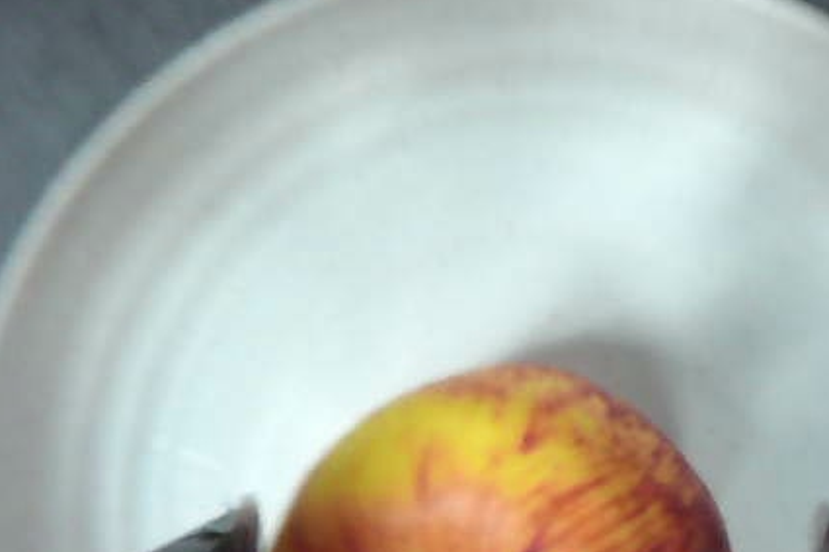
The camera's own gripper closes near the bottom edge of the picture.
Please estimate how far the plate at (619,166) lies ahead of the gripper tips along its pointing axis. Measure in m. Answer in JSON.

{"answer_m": 0.060}

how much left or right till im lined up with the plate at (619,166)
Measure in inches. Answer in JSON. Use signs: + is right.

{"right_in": 0.6}

